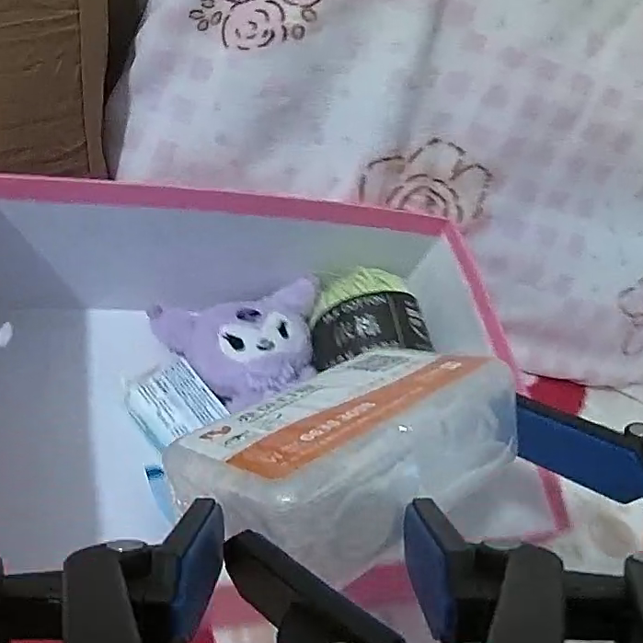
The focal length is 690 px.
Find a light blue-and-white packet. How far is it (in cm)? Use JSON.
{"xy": [170, 407], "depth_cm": 37.1}
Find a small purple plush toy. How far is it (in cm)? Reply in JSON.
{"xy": [248, 348], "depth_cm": 39.5}
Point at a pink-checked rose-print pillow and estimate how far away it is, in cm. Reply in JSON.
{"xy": [487, 63], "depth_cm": 38.3}
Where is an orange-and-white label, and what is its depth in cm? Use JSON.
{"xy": [334, 411], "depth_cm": 17.5}
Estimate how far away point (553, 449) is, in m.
0.183
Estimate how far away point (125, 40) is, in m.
0.386
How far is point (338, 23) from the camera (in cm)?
35.3
